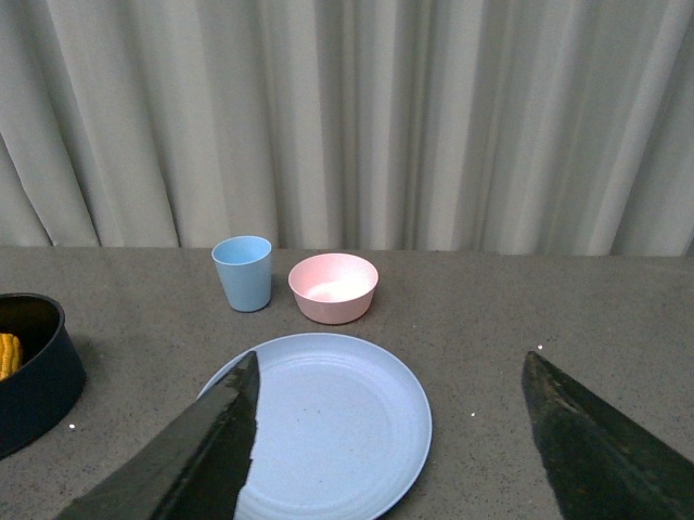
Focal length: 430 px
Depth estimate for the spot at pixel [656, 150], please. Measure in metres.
0.658 m
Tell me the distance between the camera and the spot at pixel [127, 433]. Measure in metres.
0.422 m
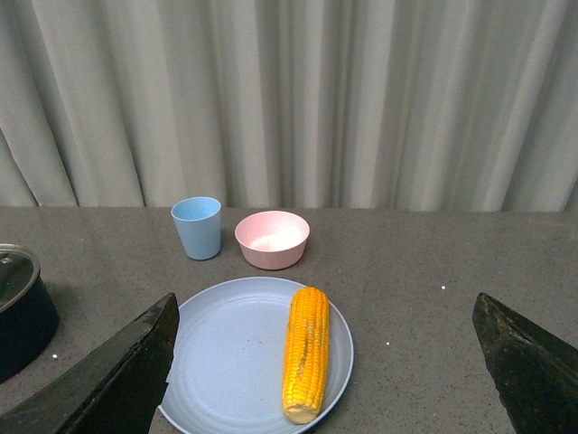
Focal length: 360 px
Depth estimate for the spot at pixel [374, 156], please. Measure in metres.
0.689 m
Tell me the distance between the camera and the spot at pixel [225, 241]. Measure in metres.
0.646 m
